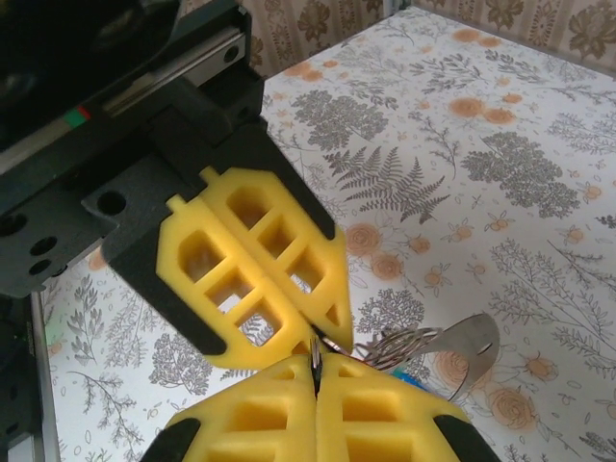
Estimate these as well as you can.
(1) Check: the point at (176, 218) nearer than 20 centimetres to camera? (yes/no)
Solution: Yes.
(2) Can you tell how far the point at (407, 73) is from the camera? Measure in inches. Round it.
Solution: Around 21 inches.
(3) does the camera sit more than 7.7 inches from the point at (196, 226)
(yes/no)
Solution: No.
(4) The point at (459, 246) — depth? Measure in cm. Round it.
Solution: Around 35 centimetres.
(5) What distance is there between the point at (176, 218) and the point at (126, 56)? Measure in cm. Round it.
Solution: Around 4 centimetres.
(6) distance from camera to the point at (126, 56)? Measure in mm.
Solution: Around 77 millimetres.
